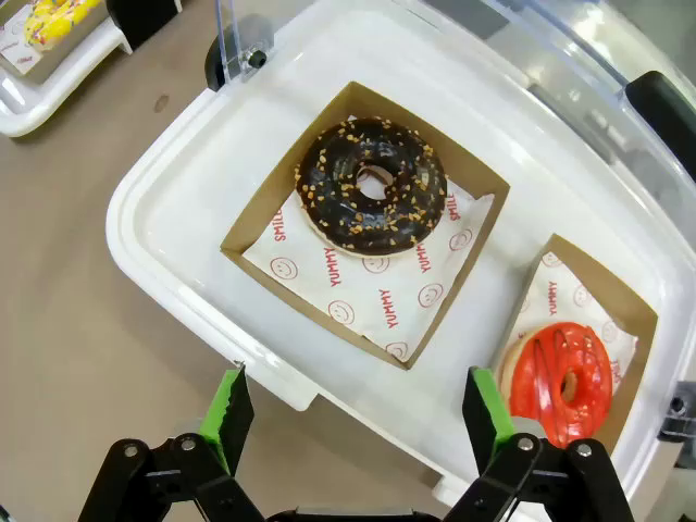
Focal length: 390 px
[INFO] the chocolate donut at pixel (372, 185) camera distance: 25 cm.
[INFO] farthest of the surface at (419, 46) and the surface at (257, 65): The surface at (419, 46).
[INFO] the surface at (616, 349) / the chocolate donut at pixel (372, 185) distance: 23 cm.
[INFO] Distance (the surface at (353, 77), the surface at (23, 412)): 36 cm.
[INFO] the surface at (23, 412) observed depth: 21 cm.
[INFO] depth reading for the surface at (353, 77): 27 cm.
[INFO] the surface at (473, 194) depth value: 26 cm.
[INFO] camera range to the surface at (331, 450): 24 cm.
